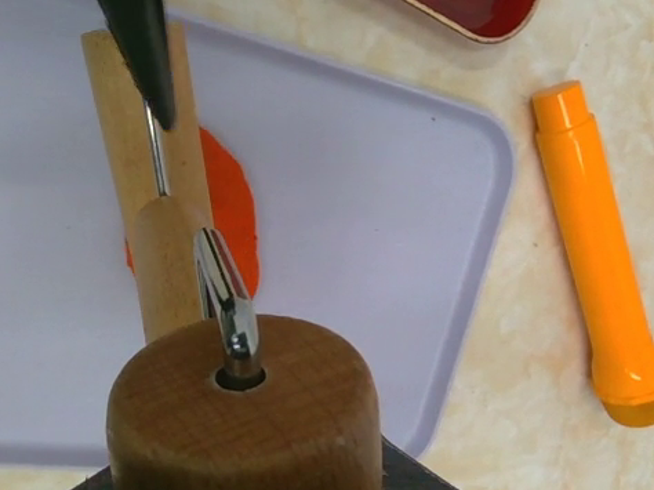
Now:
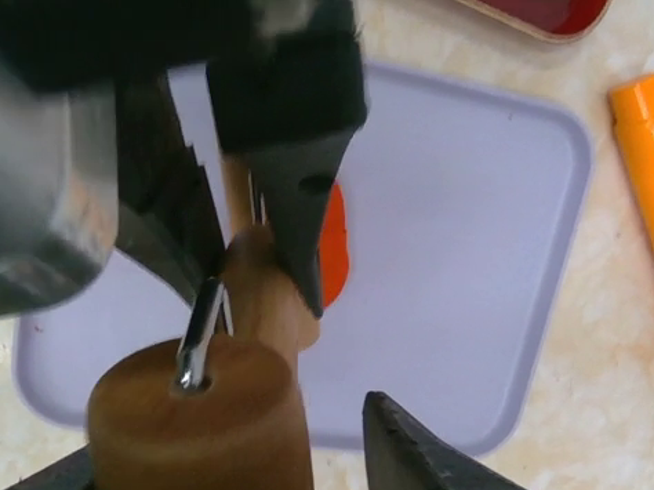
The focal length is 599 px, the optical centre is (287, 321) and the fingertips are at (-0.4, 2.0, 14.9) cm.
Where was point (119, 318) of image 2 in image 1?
out of view
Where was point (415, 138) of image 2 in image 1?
[334, 135]
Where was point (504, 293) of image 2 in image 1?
[423, 303]
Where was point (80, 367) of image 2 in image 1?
out of view
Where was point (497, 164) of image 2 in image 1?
[418, 168]
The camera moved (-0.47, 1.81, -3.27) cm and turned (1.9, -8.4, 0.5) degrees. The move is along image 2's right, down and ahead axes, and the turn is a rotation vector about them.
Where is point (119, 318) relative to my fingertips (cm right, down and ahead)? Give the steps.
In image 1: out of view, so can't triangulate
Estimated depth ≈ 32.8 cm
Right of the camera = (x - centre x) × depth / focal length = (119 - 287) × 32.8 / 599 = -9.2 cm
Down from the camera = (y - centre y) × depth / focal length = (318 - 321) × 32.8 / 599 = -0.2 cm
From the fingertips = (right, down, depth) - fingertips = (-9.2, -0.2, 32.8) - (-0.4, 2.0, 14.9) = (-8.8, -2.2, 17.9) cm
If I closed now, would that point be between the fingertips? no
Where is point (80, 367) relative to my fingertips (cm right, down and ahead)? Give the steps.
In image 1: out of view, so can't triangulate
Estimated depth ≈ 33.1 cm
Right of the camera = (x - centre x) × depth / focal length = (80 - 287) × 33.1 / 599 = -11.4 cm
Down from the camera = (y - centre y) × depth / focal length = (367 - 321) × 33.1 / 599 = 2.5 cm
From the fingertips = (right, down, depth) - fingertips = (-11.4, 2.5, 33.1) - (-0.4, 2.0, 14.9) = (-11.0, 0.5, 18.2) cm
If I closed now, would that point be between the fingertips? no
